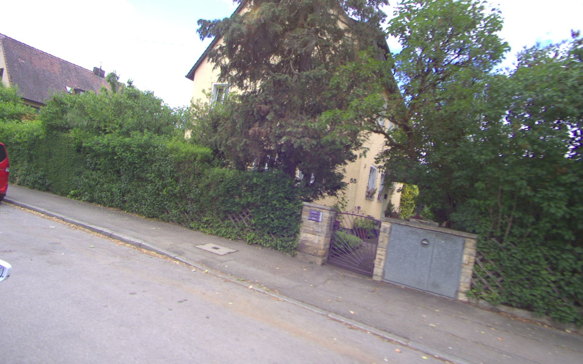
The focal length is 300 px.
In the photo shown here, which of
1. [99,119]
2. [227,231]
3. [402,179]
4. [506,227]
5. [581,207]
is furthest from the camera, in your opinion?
[99,119]

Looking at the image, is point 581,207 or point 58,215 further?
point 58,215

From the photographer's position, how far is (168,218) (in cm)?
824

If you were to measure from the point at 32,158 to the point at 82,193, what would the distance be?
12.0ft

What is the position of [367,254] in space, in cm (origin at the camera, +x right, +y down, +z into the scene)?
(205, 172, 827)

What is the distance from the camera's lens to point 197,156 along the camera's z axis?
767 centimetres

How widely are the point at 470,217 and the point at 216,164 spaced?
5869mm

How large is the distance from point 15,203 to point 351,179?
410 inches

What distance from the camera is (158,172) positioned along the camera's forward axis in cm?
837

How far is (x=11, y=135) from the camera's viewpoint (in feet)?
41.0

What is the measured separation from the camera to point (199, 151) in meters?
7.66

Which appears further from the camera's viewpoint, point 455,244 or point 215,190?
point 215,190

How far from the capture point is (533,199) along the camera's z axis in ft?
14.5

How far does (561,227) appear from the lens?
4449 mm

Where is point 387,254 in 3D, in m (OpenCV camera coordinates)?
(1.78, 1.17, 5.66)

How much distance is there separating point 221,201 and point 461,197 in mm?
5260

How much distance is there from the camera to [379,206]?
47.5ft

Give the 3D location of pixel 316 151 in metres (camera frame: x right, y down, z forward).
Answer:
(0.47, -0.73, 5.91)

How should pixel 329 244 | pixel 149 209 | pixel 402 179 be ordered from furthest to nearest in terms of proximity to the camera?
pixel 149 209
pixel 329 244
pixel 402 179

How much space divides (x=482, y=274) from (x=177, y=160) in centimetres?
712

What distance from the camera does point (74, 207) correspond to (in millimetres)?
8911

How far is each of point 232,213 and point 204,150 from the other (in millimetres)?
1739

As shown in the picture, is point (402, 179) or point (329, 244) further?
point (329, 244)
